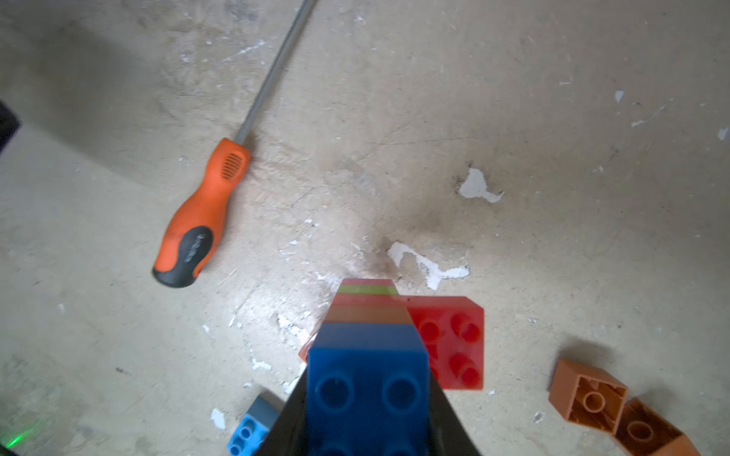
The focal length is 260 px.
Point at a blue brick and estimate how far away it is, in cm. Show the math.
Location: (361, 357)
Edge pixels: (307, 389), (428, 389)
Size in pixels = 428 - 307 = 121 px
Real size ≈ 3.1 cm
Distance from the camera = focal length * real size / size in pixels = 260 * 3.1 / 121 = 6.7 cm
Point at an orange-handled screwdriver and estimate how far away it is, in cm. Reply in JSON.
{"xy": [194, 233], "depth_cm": 17.7}
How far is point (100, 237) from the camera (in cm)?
21.5
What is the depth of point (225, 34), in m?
0.20
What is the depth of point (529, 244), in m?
0.19
